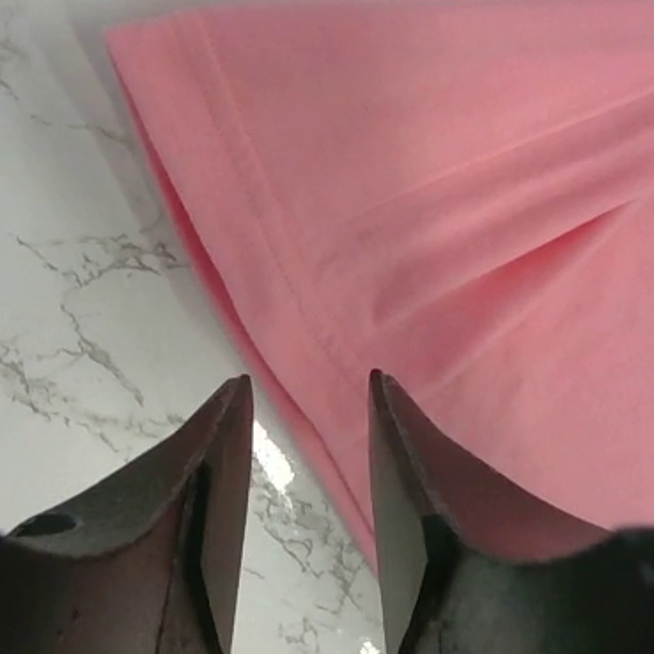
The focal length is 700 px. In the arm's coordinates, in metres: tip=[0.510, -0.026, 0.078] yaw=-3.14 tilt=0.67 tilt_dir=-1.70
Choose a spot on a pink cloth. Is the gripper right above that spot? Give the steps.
Pink cloth: at (546, 183)
Spot straight below the gripper: (289, 328)
Gap right in the image ≈ 0.077 m
Gap up in the image ≈ 0.041 m
Image right, in the arm's axes = (cos(yaw), sin(yaw)) = (cos(-3.14), sin(-3.14)) = (-1.000, -0.002)
Image up, in the arm's axes = (-sin(yaw), cos(yaw)) = (0.002, -1.000)
Move = gap right * image right + gap up * image up = 0.077 * (-1.000, -0.002) + 0.041 * (0.002, -1.000) = (-0.077, -0.041) m
Target = tip + move = (0.510, -0.026) + (-0.077, -0.041) = (0.433, -0.067) m
Distance to move = sqrt((-0.077)^2 + (-0.041)^2) = 0.087 m
Lined up (within 0.02 m)? 0.087 >= 0.02, so no
